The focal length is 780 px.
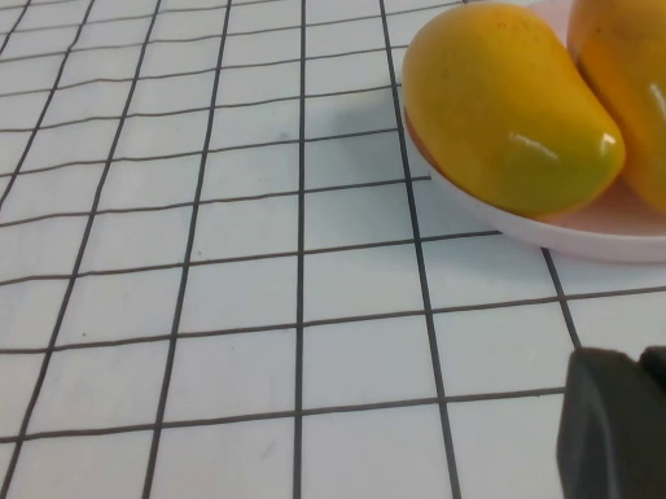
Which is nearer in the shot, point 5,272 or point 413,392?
point 413,392

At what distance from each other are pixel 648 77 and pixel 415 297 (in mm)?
114

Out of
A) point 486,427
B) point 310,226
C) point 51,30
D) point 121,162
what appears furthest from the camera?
point 51,30

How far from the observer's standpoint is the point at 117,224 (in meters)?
0.351

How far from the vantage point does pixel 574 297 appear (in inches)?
11.23

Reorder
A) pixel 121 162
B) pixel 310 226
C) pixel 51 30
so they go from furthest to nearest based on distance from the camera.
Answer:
pixel 51 30
pixel 121 162
pixel 310 226

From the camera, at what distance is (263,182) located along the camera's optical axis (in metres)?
0.360

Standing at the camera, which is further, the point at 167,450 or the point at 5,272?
the point at 5,272

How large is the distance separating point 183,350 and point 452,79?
0.474ft

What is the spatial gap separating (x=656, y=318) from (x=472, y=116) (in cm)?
9.6

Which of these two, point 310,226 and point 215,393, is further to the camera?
point 310,226

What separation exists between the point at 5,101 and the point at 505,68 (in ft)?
0.976

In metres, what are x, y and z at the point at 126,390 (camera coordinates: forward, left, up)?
(0.282, 0.074, -0.051)

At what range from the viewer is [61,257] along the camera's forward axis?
13.42 inches

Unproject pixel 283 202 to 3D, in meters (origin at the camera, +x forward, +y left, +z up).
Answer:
(0.347, 0.022, 0.021)

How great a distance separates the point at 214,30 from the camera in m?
0.478

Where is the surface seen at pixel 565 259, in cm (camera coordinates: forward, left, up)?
(29.9, -8.8, -0.4)

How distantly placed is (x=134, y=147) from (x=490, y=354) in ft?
0.714

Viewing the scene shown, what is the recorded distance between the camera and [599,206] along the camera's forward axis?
1.021 ft

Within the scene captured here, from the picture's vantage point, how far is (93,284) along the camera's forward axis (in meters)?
0.325

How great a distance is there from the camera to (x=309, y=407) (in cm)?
26.6

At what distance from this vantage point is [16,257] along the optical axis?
1.132 feet

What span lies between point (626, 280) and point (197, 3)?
0.341 metres
